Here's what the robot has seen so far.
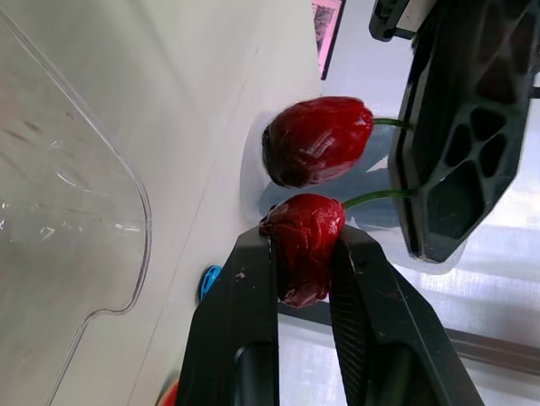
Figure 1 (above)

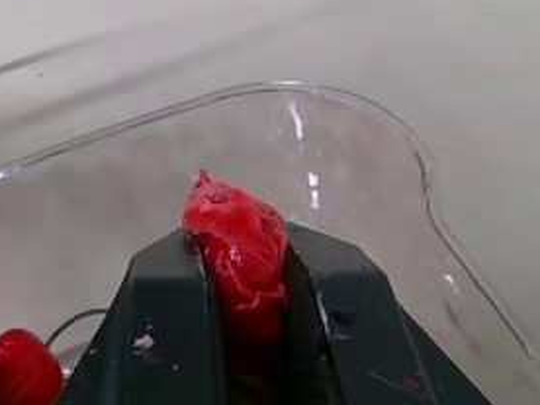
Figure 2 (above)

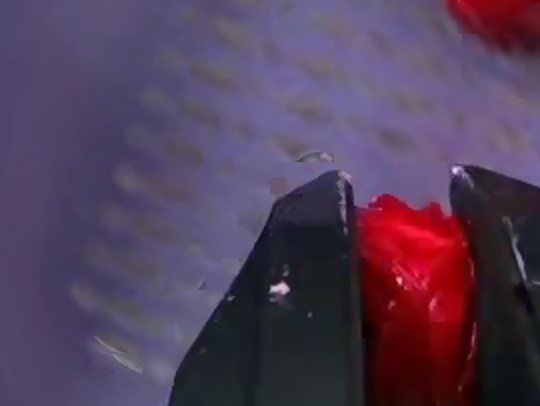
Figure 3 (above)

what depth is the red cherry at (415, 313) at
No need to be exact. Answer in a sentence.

It's about 77 mm away.

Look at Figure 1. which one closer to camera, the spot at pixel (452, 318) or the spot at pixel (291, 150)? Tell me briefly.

the spot at pixel (291, 150)

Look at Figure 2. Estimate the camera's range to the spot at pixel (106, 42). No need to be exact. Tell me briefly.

351 mm from the camera.

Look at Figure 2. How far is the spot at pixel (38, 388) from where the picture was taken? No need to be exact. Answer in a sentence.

That's 223 mm.

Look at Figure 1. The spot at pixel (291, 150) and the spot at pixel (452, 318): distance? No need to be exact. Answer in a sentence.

I get 746 mm.

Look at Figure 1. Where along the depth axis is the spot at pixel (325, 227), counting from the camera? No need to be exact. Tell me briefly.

Estimated at 90 mm.

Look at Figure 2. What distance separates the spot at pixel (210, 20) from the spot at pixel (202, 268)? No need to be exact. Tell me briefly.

Around 290 mm, point to point.

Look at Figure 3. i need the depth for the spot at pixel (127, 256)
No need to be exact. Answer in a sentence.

It's 169 mm away.

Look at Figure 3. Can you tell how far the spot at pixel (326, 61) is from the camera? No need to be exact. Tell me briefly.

Somewhere near 159 mm.

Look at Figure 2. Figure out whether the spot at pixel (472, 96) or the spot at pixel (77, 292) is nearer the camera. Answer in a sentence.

The spot at pixel (77, 292) is the nearer one.

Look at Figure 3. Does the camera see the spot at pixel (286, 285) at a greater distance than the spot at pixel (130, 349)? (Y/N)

N

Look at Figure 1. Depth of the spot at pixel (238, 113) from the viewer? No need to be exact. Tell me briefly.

Looks like 396 mm.

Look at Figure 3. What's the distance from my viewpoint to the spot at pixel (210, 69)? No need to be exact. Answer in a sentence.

Its depth is about 162 mm.

